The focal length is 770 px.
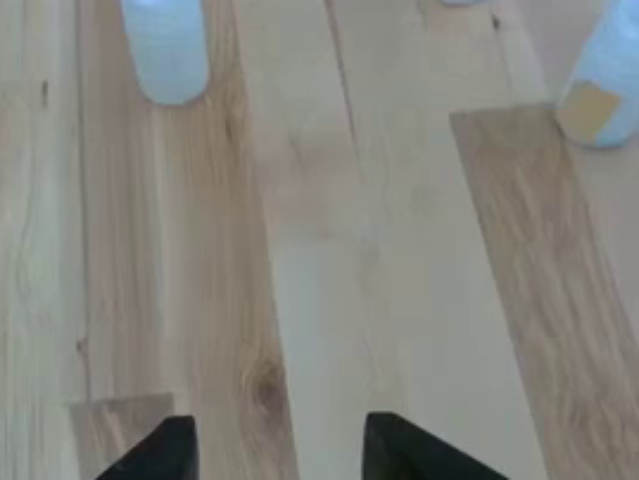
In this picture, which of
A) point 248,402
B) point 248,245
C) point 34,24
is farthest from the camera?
point 34,24

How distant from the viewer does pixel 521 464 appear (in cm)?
28.3

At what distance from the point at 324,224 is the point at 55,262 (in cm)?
11.4

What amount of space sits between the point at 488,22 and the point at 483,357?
0.17m

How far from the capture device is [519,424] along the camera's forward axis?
0.952 ft

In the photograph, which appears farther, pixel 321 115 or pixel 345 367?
pixel 321 115

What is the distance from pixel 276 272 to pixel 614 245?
0.14 metres

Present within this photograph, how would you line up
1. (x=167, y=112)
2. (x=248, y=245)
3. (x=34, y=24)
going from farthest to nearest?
1. (x=34, y=24)
2. (x=167, y=112)
3. (x=248, y=245)

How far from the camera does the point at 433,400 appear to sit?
293mm

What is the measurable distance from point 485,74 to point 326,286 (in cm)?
13.2

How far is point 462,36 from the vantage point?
0.39m

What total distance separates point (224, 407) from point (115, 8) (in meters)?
0.22

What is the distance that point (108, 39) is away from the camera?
377 millimetres

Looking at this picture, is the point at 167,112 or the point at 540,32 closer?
the point at 167,112

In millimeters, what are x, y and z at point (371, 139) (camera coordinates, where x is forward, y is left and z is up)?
(353, -22, 44)

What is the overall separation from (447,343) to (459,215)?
59mm

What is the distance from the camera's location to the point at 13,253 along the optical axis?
0.31 m

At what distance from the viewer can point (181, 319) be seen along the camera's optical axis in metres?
0.30

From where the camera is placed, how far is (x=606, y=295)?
0.32m

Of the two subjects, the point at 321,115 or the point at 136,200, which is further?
the point at 321,115

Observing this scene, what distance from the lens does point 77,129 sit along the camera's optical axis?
13.70 inches

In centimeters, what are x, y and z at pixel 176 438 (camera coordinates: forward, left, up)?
(9.5, 1.8, -2.5)

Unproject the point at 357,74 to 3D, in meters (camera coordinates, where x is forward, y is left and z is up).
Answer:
(0.372, -0.016, 0.075)
